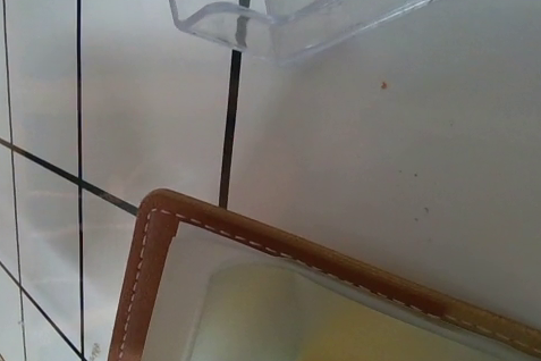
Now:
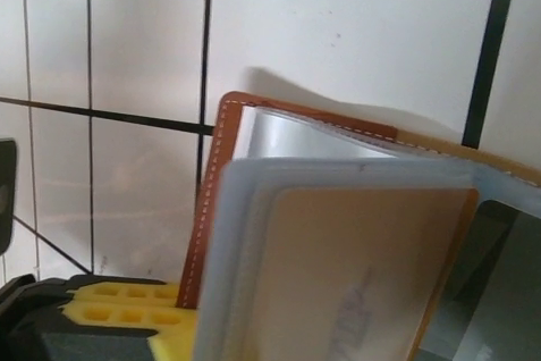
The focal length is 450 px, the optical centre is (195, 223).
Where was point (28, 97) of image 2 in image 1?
[10, 139]
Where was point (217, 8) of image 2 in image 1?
[245, 115]
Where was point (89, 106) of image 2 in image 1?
[78, 174]
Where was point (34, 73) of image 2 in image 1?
[16, 114]
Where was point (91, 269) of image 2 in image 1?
[81, 352]
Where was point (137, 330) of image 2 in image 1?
out of view
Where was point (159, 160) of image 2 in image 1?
hidden
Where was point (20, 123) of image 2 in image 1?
[2, 162]
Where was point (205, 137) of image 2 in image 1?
hidden
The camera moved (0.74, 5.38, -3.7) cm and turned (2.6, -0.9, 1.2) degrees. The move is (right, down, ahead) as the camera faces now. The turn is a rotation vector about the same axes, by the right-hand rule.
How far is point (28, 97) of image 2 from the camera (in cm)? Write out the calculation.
In image 1: (10, 139)
Lens distortion: small
With the camera's turn undone = (10, 139) rotated by (-2.6, 0.9, -1.2) degrees = (18, 164)
Disparity in y = 164 − 97 = 67 px
Pixels from centre = 164 − 223 = -59 px
Depth = (focal length × move down − pixels from centre × move ahead) ÷ disparity = (450 × 5.38 − (-59) × (-3.7)) ÷ 67 = (2421 − 218.3) ÷ 67 = 2202.7 ÷ 67 = 32.9 cm
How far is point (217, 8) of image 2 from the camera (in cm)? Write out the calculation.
In image 1: (245, 115)
Lens distortion: small
With the camera's turn undone = (245, 115) rotated by (-2.6, 0.9, -1.2) degrees = (250, 135)
Disparity in y = 135 − 8 = 127 px
Pixels from centre = 135 − 223 = -88 px
Depth = (focal length × move down − pixels from centre × move ahead) ÷ disparity = (450 × 5.38 − (-88) × (-3.7)) ÷ 127 = (2421 − 325.6) ÷ 127 = 2095.4 ÷ 127 = 16.5 cm
